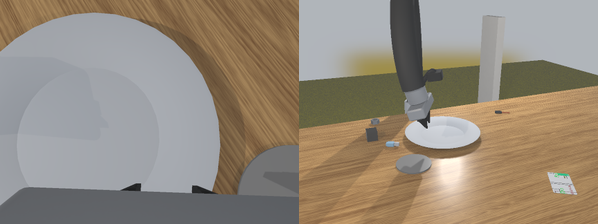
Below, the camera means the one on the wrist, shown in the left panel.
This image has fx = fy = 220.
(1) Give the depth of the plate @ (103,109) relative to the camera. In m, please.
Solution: 0.213
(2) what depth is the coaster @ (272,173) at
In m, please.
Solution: 0.189
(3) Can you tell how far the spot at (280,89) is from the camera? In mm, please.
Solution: 203
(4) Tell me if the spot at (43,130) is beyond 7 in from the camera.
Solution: yes
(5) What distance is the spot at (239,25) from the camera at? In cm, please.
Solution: 21.8
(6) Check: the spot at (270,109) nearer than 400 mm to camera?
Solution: yes
